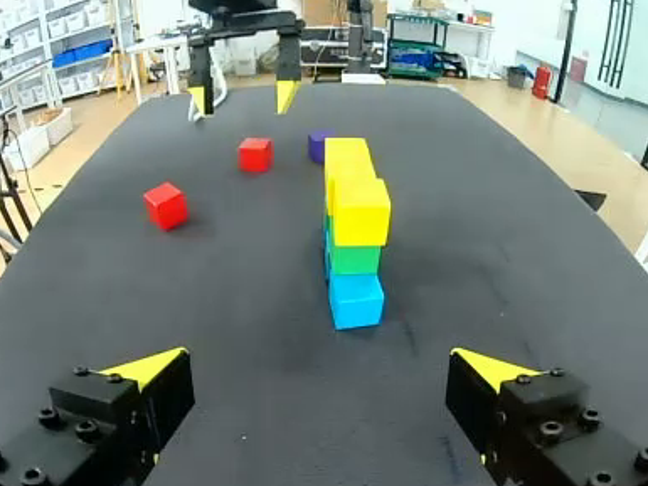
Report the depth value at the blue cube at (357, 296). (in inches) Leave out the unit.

8.6

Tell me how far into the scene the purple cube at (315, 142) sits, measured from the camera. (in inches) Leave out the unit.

16.0

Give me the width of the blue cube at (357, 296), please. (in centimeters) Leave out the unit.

3.3

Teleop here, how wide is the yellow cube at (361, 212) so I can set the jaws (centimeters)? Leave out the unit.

3.1

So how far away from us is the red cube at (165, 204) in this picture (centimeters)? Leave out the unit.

30.1

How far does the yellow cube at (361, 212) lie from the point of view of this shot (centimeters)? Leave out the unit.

19.6

